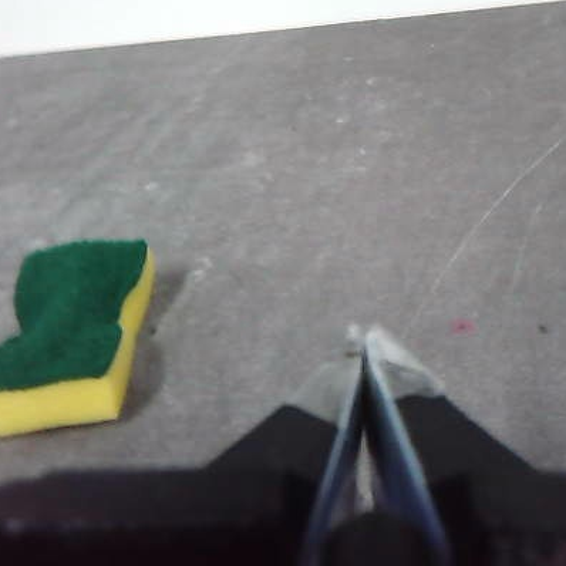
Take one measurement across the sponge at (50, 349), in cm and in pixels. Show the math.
True span ≈ 9.9 cm
Edge pixels: (29, 431), (78, 242)
Span in pixels = √((78 - 29)² + (431 - 242)²) = 195 px
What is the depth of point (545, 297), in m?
0.313
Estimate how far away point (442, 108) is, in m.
0.514
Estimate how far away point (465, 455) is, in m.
0.083
